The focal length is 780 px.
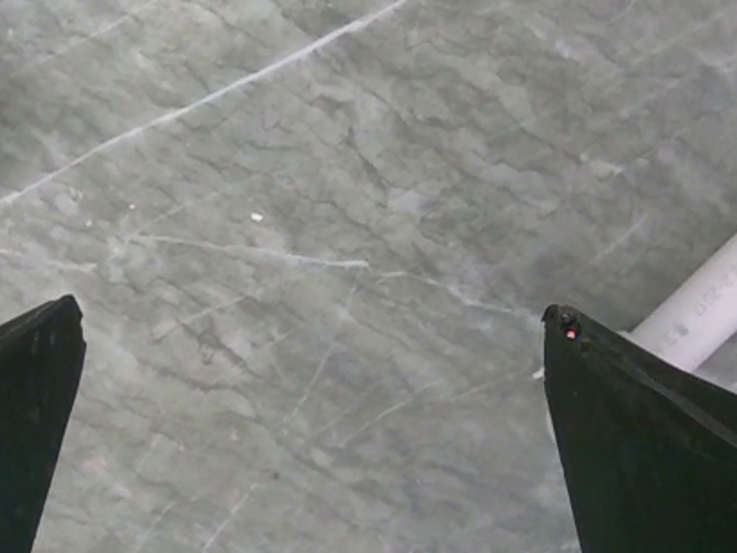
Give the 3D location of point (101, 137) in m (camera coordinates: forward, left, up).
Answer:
(0.294, 0.103, 0.054)

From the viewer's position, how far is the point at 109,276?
0.30 meters

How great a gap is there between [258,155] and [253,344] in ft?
0.25

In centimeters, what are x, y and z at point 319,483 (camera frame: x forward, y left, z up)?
(32.6, 2.0, -8.4)

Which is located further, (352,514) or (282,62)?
(352,514)

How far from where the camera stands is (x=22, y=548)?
0.13 m

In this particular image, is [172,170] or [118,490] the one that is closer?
[172,170]

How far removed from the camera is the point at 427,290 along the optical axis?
1.026ft

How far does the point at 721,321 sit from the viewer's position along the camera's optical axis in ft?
0.96

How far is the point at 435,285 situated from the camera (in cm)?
31.2

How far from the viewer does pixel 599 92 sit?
0.988ft

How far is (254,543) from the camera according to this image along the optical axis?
32.9 cm

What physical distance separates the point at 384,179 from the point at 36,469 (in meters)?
0.20

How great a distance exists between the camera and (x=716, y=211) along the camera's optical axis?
12.31 inches

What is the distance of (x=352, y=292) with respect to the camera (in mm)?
311

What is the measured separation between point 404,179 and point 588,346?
187mm

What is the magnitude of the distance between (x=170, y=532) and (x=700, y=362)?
0.745 ft

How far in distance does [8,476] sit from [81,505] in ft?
0.73

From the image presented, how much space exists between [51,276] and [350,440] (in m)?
0.14

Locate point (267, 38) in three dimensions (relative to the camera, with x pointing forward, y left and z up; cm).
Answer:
(29.1, 3.9, 9.0)
